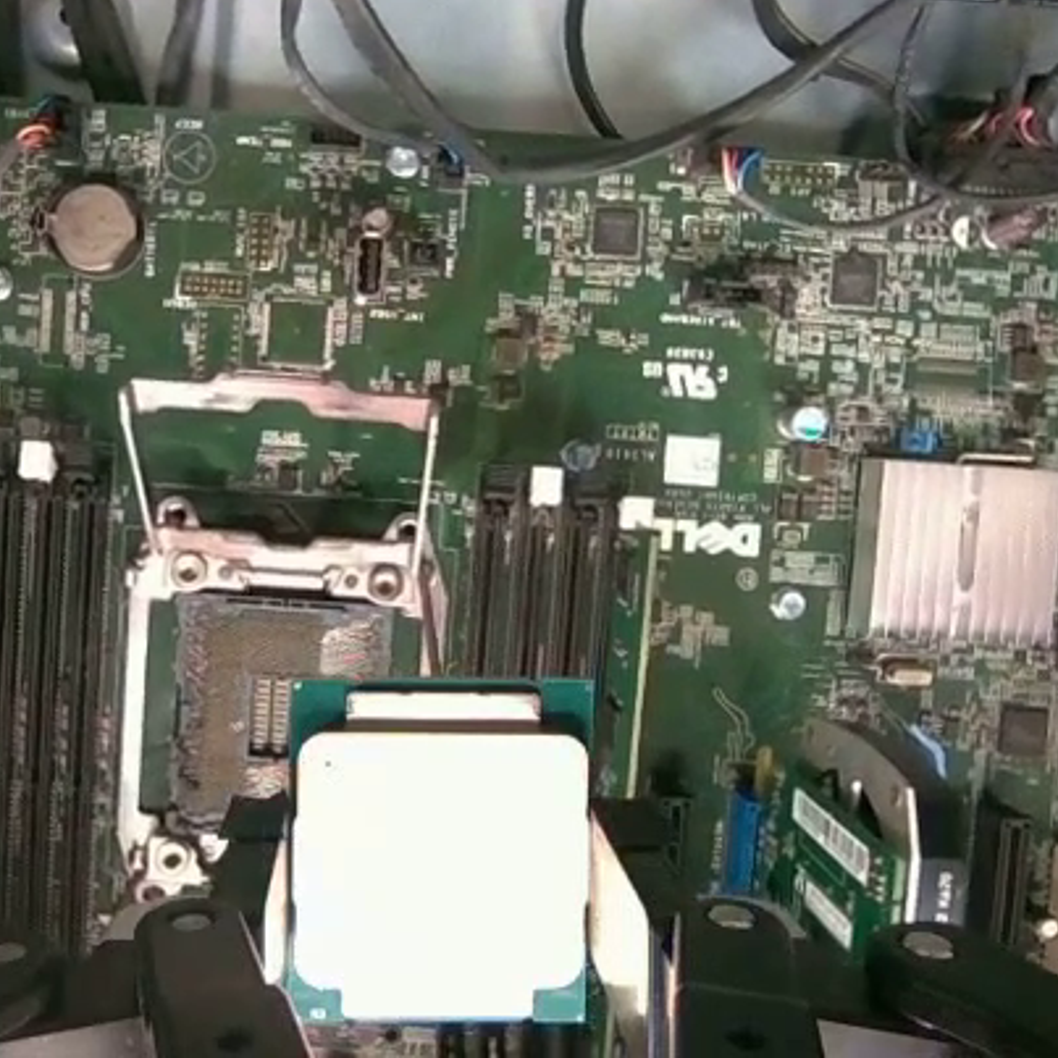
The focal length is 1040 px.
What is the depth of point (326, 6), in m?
0.26
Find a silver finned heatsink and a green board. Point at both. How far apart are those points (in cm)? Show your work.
Silver finned heatsink: at (959, 539), depth ≈ 24.2 cm
Green board: at (557, 316), depth ≈ 25.2 cm
Difference in the image plane ≈ 10.8 cm
Depth difference = 25.2 - 24.2 = 1.0 cm
Straight-line distance = sqrt(difference in the image plane^2 + depth difference^2) = sqrt(10.8^2 + 1.0^2) = 10.8 cm
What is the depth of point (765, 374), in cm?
25.2
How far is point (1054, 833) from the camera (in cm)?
25.8
